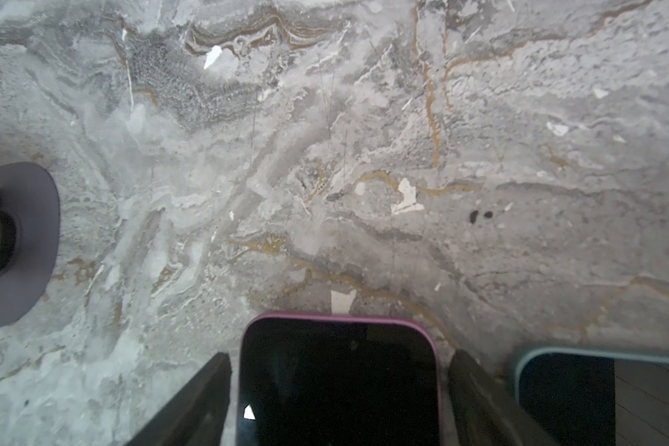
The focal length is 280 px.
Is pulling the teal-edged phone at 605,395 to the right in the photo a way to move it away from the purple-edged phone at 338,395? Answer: yes
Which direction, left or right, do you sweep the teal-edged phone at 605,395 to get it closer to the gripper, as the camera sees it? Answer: left
